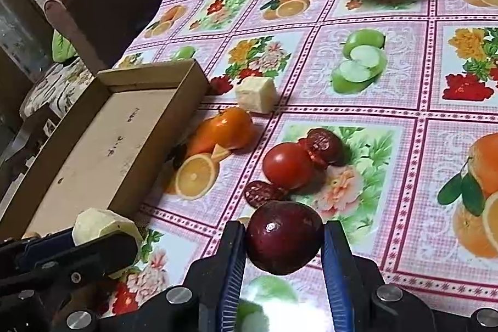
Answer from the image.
Taking x as the pixel column, increasing rightward, which object would argmin over x return: the dark red round fruit near (285, 232) or the small orange near (468, 228)?
Answer:
the dark red round fruit
If the camera were focused on the dark red round fruit near (285, 232), would switching to the small orange near (468, 228) mean focusing nearer?
Answer:
no
Approaching the dark red round fruit near (285, 232) to sweep it apart from the tan round fruit near (196, 176): come at it from the left or right, in camera terms?
Answer:
left
A sideways reach starts at the tan round fruit near (196, 176) and ends at the tomato near (288, 168). Which image direction is that, right or left?
Answer:
right
If pixel rows were numbered from the bottom of the photo upward, which of the tan round fruit near (196, 176) or the small orange near (468, 228) would sit on a lower-numbered row?
Answer:
the small orange
Coming at the small orange near (468, 228) from the side opposite the tomato near (288, 168): is that the right or left in the camera image?
Answer:
right
